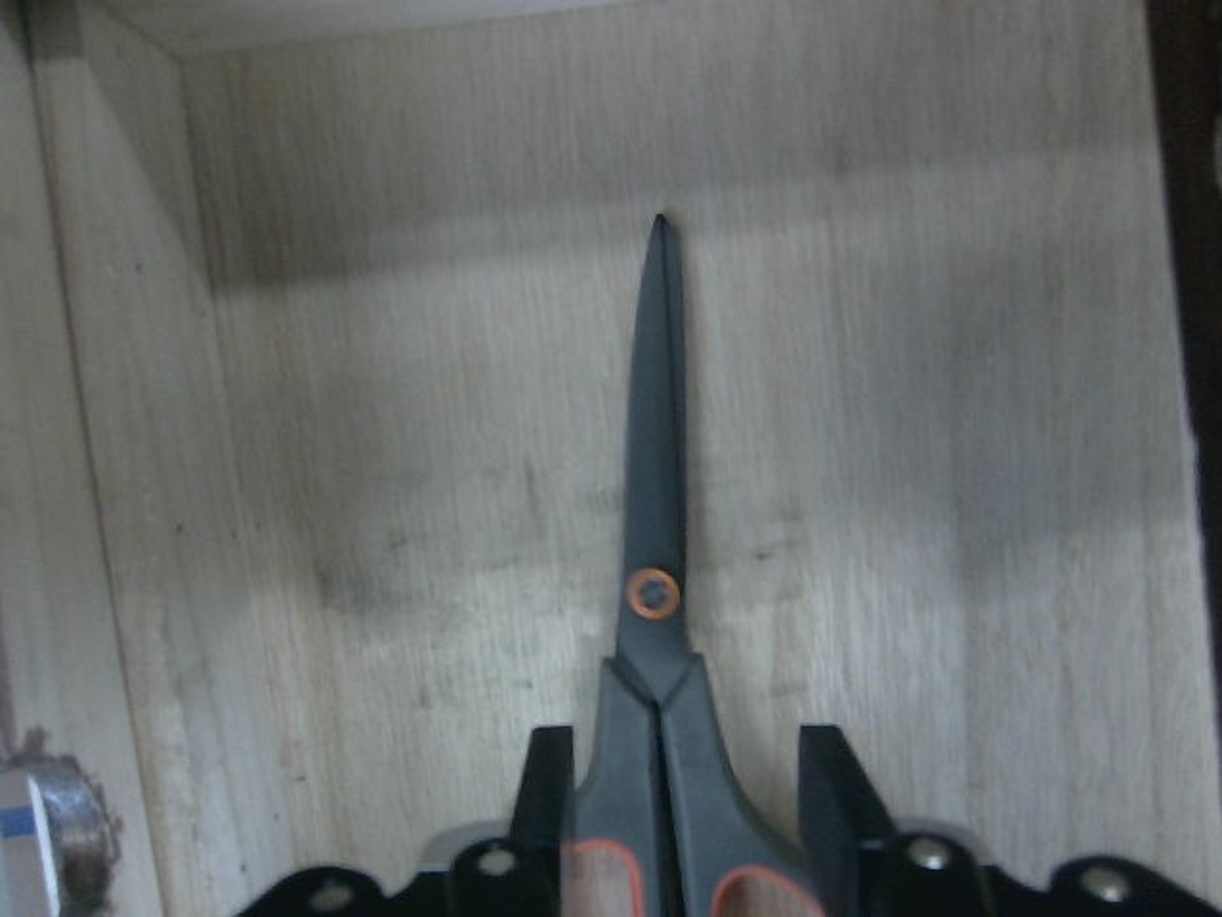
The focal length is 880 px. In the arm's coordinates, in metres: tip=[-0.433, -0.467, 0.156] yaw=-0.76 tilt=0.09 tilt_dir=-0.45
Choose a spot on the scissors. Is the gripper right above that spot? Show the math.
Scissors: at (663, 812)
Going straight down, the gripper lands at: (662, 722)
Gap right in the image ≈ 0.000 m
Gap up in the image ≈ -0.021 m
Image right, in the arm's axes = (cos(yaw), sin(yaw)) = (cos(-0.76), sin(-0.76)) = (0.725, -0.689)
Image up, in the arm's axes = (-sin(yaw), cos(yaw)) = (0.689, 0.725)
Move = gap right × image right + gap up × image up = 0.000 × (0.725, -0.689) + (-0.021) × (0.689, 0.725) = (-0.014, -0.015) m
Target = tip + move = (-0.433, -0.467) + (-0.014, -0.015) = (-0.447, -0.482) m
Length of the move = √((-0.014)² + (-0.015)²) = 0.021 m
Lined up (within 0.02 m)? 0.021 ≥ 0.02, so no
